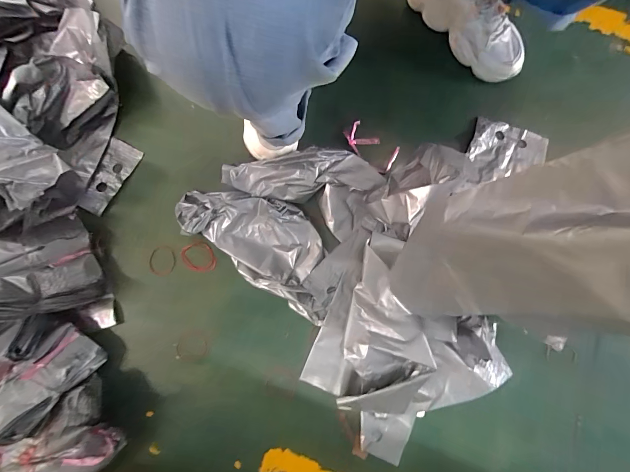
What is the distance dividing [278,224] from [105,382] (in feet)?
1.28

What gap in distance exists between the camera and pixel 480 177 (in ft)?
1.98

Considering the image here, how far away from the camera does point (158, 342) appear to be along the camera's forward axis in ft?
1.75

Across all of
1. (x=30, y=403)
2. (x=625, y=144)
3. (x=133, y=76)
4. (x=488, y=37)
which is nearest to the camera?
(x=625, y=144)

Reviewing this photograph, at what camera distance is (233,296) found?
57.4cm

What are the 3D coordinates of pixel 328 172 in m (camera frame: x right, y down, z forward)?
(0.023, -0.108, 0.541)

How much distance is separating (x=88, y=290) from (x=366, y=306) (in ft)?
1.51

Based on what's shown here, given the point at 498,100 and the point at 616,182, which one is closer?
the point at 616,182

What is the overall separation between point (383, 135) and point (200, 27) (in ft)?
1.65

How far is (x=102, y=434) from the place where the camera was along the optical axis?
0.46 m

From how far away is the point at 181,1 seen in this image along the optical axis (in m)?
0.18

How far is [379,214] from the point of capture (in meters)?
0.54

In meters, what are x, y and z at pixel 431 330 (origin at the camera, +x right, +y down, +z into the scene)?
(0.182, 0.148, 0.497)

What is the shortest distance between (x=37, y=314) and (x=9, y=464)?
0.687 ft

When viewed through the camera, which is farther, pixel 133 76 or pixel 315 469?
pixel 133 76

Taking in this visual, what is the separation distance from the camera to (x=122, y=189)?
1.946 feet

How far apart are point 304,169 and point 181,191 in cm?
25.9

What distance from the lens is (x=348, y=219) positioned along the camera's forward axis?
0.57 meters

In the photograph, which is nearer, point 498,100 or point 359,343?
point 359,343

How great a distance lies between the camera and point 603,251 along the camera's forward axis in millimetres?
232

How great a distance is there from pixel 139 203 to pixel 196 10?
1.612ft

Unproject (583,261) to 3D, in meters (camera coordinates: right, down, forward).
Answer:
(0.207, 0.020, 0.245)

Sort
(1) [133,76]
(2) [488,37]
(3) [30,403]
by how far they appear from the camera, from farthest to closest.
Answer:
1. (1) [133,76]
2. (2) [488,37]
3. (3) [30,403]
